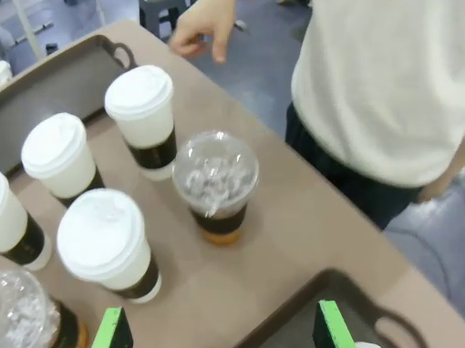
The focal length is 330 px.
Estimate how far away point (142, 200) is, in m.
0.489
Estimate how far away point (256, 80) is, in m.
1.953
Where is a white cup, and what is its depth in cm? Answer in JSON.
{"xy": [103, 245], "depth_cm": 27.5}
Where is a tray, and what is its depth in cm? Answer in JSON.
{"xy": [70, 83], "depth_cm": 61.8}
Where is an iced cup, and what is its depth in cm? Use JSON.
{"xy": [216, 165], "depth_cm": 31.5}
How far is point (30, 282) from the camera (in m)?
0.269
